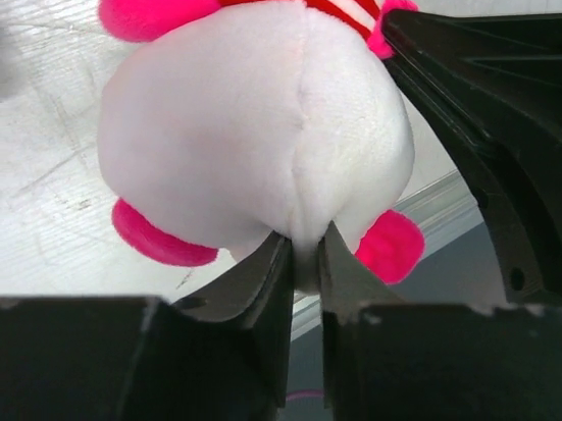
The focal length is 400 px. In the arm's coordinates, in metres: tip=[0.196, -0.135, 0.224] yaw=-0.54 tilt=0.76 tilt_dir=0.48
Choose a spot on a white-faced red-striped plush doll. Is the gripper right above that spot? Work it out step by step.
White-faced red-striped plush doll: at (255, 120)
Going straight down, the gripper lands at: (209, 142)
Offset right in the picture ~ -0.023 m (measured in the arm's xy plane; from this camera angle, the point appears right of the landing spot)
Offset up in the picture ~ 0.042 m
Picture right, in the arm's axes = (cos(yaw), sin(yaw)) = (cos(-0.54), sin(-0.54)) = (0.858, -0.514)
Picture up, in the arm's axes = (-sin(yaw), cos(yaw)) = (0.514, 0.858)
Move = offset right * picture right + offset up * picture up = -0.023 * (0.858, -0.514) + 0.042 * (0.514, 0.858) = (0.002, 0.048) m
Goal = tip + move = (0.196, -0.135) + (0.002, 0.048) = (0.198, -0.087) m
Length of the move = sqrt(0.002**2 + 0.048**2) = 0.048 m
Lined up (within 0.02 m)? 0.048 >= 0.02, so no
